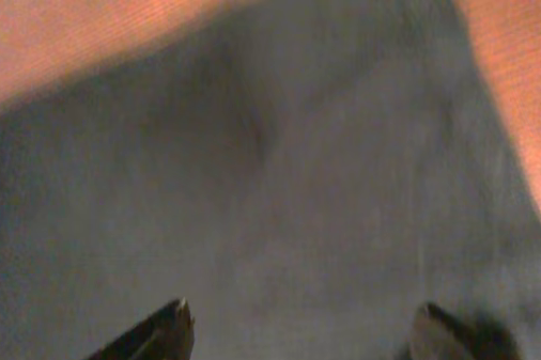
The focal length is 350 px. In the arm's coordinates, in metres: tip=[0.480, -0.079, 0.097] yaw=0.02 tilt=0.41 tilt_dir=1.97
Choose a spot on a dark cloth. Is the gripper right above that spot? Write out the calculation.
Dark cloth: pixel (267, 175)
Spot straight below the gripper: (331, 243)
Gap right in the image ≈ -0.037 m
Gap up in the image ≈ 0.039 m
Image right, in the arm's axes = (cos(yaw), sin(yaw)) = (cos(0.02), sin(0.02)) = (1.000, 0.020)
Image up, in the arm's axes = (-sin(yaw), cos(yaw)) = (-0.020, 1.000)
Move = gap right · image right + gap up · image up = -0.037 · (1.000, 0.020) + 0.039 · (-0.020, 1.000) = (-0.038, 0.038) m
New position = tip + move = (0.480, -0.079) + (-0.038, 0.038) = (0.442, -0.041) m
Distance to move = √((-0.038)² + 0.038²) = 0.054 m
Lined up (within 0.02 m)? 0.054 ≥ 0.02, so no
